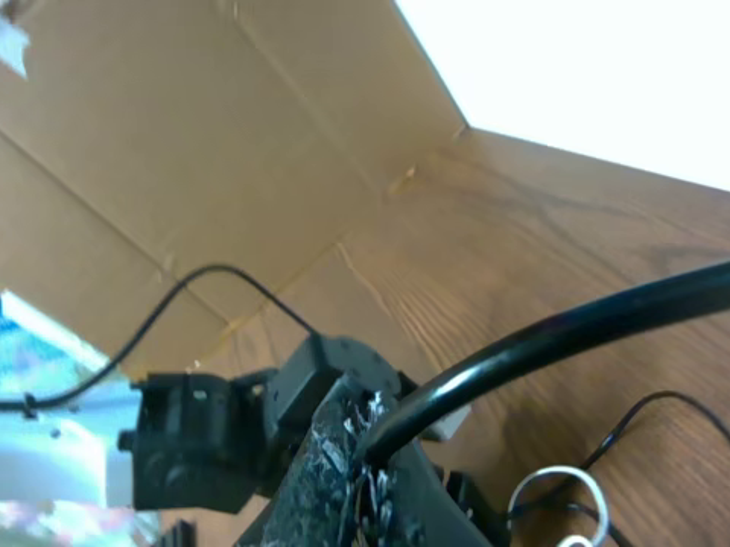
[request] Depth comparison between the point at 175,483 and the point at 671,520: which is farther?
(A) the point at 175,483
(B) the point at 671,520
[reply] (B)
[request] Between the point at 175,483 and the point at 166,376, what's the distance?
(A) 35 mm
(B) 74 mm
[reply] (B)
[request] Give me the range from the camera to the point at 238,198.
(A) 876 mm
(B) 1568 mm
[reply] (A)
